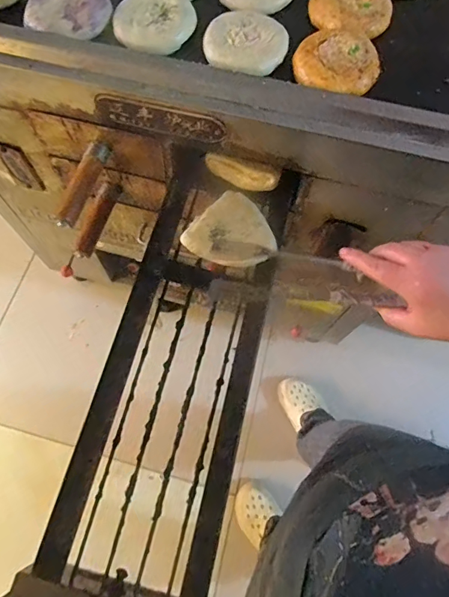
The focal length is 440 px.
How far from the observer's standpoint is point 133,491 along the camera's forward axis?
0.507m

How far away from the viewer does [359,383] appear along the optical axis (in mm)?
1401

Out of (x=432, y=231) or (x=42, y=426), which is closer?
(x=432, y=231)

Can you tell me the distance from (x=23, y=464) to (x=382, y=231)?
1158 millimetres

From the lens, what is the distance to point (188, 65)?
0.489 m

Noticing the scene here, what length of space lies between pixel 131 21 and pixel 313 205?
0.338 meters

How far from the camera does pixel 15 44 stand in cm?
49.7

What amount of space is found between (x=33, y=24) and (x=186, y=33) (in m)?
0.192

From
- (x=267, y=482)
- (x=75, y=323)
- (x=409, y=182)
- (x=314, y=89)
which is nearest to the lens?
(x=314, y=89)

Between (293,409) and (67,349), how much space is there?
701 mm

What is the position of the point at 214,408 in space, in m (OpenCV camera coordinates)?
(-0.012, 0.126, 0.533)

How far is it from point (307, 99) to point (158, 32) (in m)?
0.202

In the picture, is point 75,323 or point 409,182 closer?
point 409,182

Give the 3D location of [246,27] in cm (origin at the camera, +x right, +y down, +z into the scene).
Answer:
(2.7, -33.9, 50.6)

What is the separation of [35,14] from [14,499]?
1.217m

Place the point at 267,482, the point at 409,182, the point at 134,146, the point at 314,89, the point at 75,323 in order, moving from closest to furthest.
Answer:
the point at 314,89 < the point at 409,182 < the point at 134,146 < the point at 267,482 < the point at 75,323

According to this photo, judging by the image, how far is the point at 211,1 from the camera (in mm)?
571

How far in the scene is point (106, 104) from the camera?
0.517m

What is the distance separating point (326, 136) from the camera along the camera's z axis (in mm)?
498

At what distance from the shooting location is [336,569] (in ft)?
0.946

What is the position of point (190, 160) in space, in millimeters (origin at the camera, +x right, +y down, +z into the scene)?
(-52, -210, 638)

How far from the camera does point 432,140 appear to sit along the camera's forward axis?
473 mm

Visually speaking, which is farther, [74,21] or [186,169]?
[186,169]
